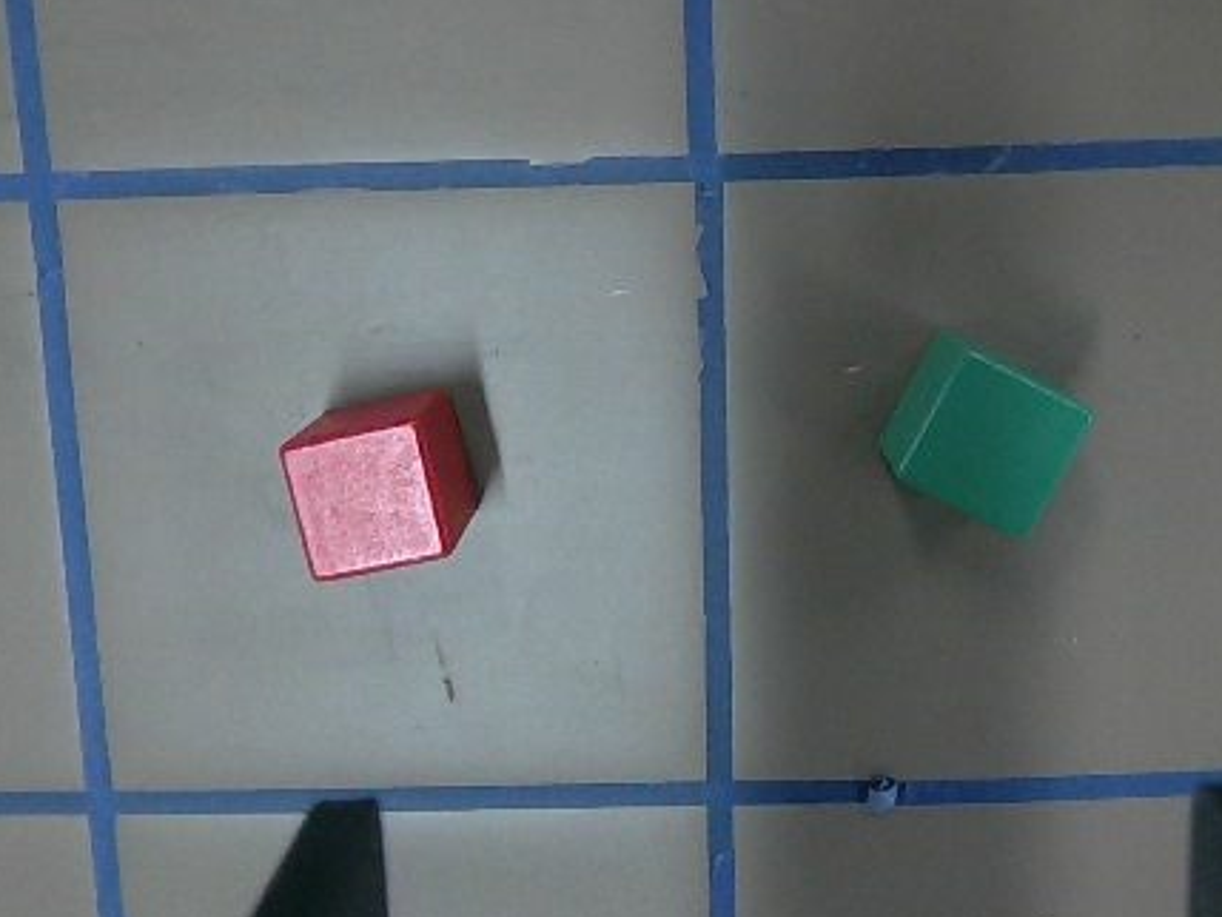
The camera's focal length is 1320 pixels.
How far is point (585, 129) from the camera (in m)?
0.465
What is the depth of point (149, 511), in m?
0.493
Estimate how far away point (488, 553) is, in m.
0.494
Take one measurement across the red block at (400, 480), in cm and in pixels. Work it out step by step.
Actual size ≈ 6.8 cm
Edges: (295, 507), (474, 462)
Apparent size = √((474 - 295)² + (507 - 462)²) = 185 px
